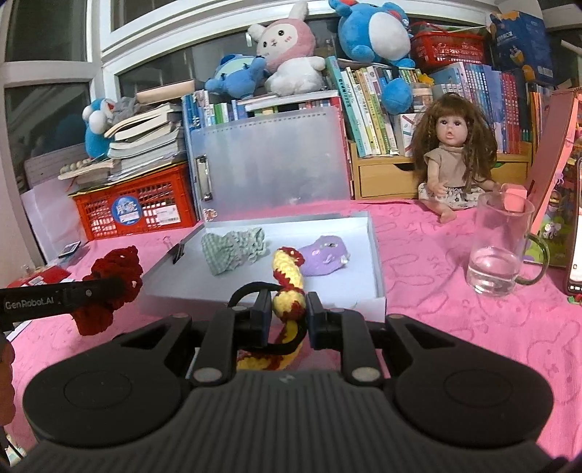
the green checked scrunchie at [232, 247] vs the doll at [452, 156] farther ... the doll
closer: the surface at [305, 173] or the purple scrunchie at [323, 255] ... the purple scrunchie at [323, 255]
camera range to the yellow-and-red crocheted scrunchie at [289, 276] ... 149mm
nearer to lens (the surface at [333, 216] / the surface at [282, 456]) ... the surface at [282, 456]
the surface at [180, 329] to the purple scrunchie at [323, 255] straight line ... 259mm
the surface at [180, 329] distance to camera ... 78mm
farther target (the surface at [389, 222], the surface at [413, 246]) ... the surface at [389, 222]
